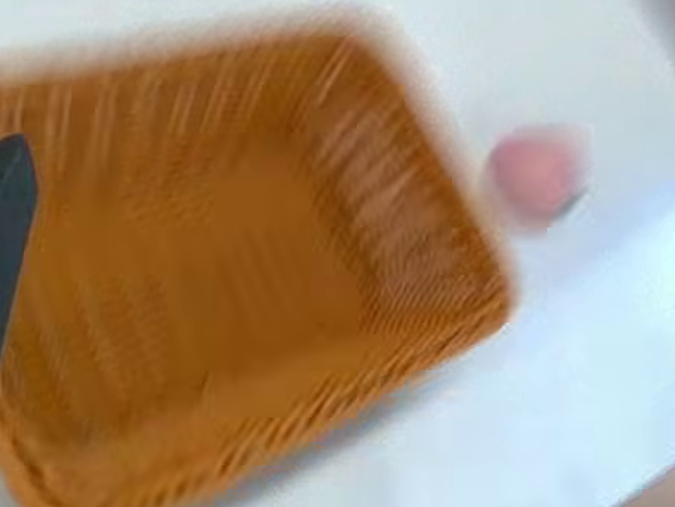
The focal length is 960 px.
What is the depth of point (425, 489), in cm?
56.9
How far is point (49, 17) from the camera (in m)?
0.570
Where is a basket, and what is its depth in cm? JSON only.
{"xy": [259, 275], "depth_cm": 56.1}
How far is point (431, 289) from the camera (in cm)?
57.5
